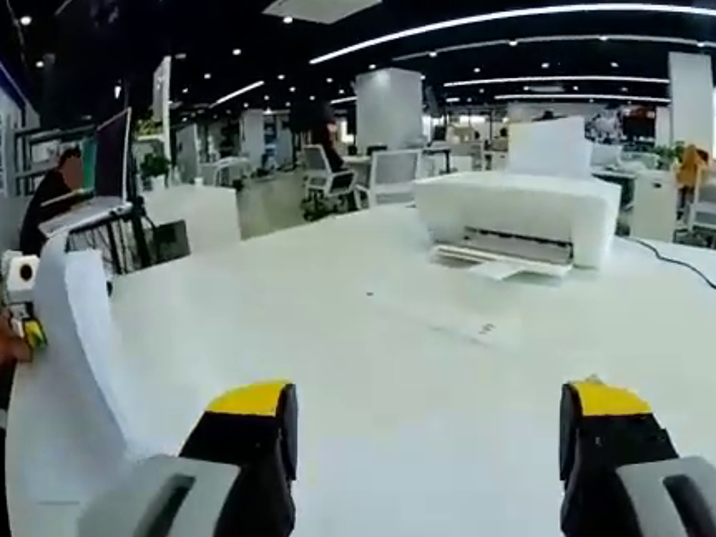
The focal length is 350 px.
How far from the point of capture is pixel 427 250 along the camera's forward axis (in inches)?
29.42

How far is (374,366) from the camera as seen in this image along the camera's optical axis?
1.243 feet

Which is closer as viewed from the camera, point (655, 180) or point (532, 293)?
point (532, 293)

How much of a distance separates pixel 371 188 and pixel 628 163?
8.069 ft

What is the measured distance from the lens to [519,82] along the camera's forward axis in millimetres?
4553

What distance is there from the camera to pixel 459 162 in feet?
13.751

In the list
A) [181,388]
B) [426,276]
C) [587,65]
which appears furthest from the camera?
[587,65]

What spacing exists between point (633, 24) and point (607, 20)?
15.64 inches

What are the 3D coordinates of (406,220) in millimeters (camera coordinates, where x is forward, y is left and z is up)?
(1035, -144, 144)

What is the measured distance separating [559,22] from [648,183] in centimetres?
304.9

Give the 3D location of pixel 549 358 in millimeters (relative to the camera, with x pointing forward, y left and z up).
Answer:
(342, -208, -107)

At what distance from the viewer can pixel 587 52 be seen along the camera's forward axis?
12.579 feet

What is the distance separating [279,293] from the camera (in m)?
0.589

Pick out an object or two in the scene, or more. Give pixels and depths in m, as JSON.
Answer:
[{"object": "loose sheet", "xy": [434, 313], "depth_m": 0.482}, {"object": "white printer", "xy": [517, 211], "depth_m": 0.610}]

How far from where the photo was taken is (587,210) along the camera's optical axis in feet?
1.593

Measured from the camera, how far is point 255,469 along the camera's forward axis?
7.3 centimetres

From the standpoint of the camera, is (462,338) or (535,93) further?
(535,93)

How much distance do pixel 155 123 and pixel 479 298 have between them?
373.8cm
